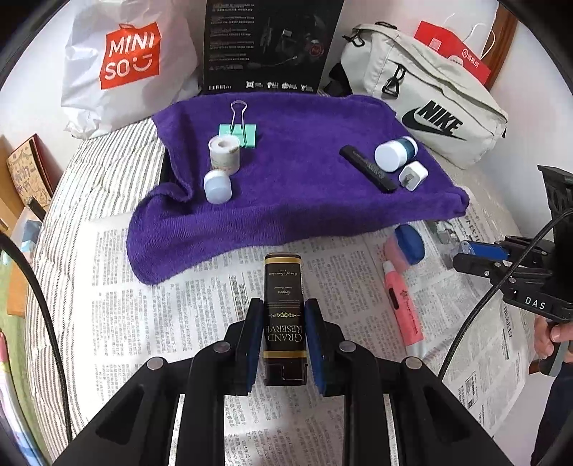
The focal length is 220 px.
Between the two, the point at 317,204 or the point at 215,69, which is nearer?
the point at 317,204

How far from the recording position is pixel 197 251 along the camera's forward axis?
0.152 meters

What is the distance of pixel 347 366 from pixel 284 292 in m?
0.060

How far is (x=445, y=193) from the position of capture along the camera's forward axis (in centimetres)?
19.9

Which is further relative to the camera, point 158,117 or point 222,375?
point 158,117

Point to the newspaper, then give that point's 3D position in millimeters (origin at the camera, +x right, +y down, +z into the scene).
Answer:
(151, 290), at (-100, 32, 143)

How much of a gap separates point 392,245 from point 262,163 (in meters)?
0.150

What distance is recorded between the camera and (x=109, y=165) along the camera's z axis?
20.0 centimetres

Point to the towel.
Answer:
(297,179)

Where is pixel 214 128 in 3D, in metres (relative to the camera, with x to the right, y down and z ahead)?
(-0.085, -0.150, 0.235)

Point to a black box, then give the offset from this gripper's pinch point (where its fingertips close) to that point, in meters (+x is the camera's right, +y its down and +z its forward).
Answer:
(284, 305), offset (0.001, -0.004, -0.012)

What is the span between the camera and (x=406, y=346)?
14.4cm

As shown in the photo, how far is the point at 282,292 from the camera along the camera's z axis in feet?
0.403

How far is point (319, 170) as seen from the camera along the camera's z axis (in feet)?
0.734

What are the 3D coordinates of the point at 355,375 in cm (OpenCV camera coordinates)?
(2.4, 4.3, 6.3)

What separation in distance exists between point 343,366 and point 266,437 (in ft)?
0.296

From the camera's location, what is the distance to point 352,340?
0.147 metres

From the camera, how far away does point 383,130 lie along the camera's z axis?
11.52 inches

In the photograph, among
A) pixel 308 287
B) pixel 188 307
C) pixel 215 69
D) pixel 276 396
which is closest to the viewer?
pixel 276 396

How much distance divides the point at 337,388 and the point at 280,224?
11.6 cm
